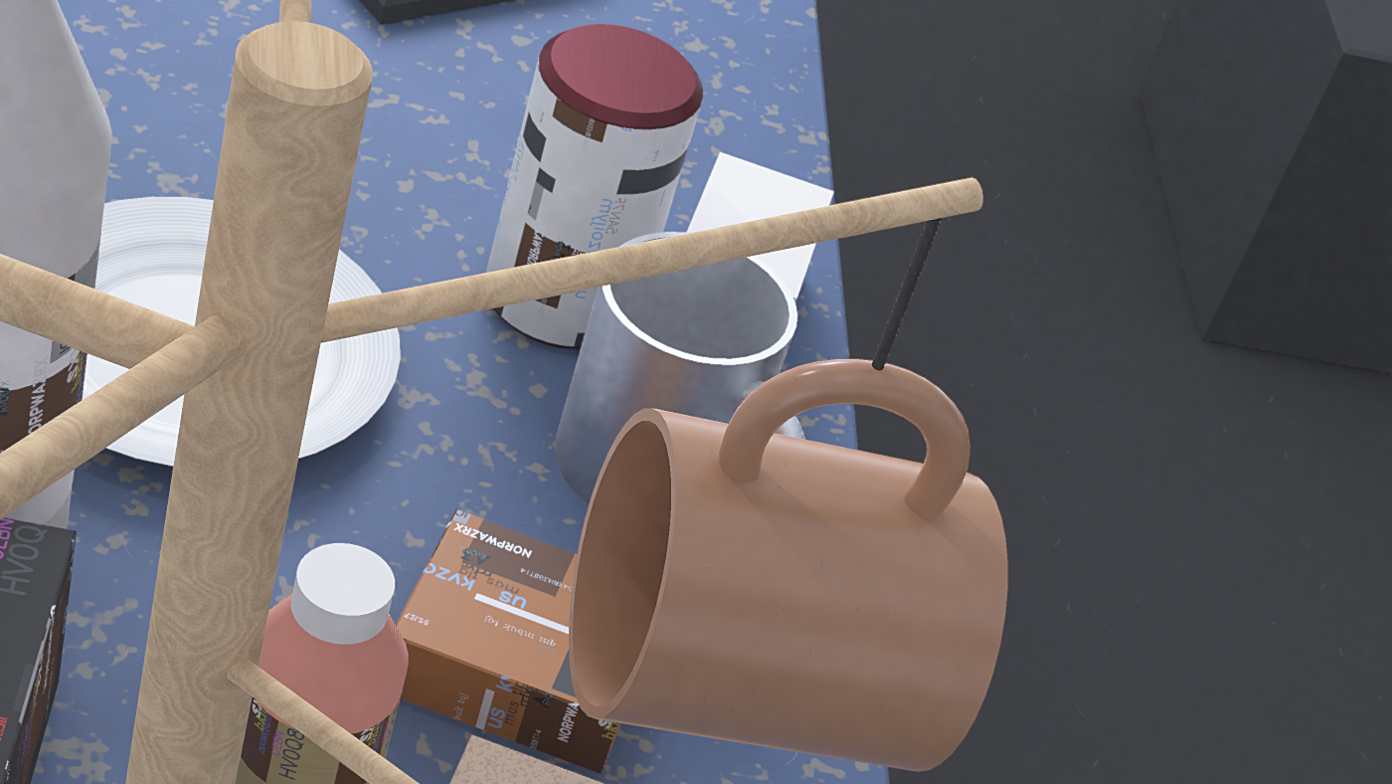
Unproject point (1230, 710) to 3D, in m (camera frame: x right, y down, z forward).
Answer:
(0.450, 0.268, 2.148)

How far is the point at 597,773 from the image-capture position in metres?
0.889

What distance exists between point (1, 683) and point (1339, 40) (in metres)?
1.792

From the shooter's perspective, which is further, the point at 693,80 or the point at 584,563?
the point at 693,80

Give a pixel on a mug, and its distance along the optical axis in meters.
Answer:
(792, 577), 0.574 meters

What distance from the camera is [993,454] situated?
232.2 cm

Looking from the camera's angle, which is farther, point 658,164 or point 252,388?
point 658,164

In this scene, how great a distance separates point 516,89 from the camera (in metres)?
1.181

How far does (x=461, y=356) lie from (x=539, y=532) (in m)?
0.100

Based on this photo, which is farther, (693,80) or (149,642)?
(693,80)

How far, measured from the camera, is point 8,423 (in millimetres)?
811

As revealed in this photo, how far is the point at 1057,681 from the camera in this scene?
6.968 feet

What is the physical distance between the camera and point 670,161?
3.275 ft

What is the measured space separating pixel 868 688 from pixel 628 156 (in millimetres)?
434

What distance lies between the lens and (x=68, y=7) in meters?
1.143

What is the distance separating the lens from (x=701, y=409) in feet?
3.102

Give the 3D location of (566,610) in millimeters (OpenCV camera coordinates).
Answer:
(-46, 77, 902)

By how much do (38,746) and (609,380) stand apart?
25.0 cm

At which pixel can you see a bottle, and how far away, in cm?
[328, 667], 77.7 cm
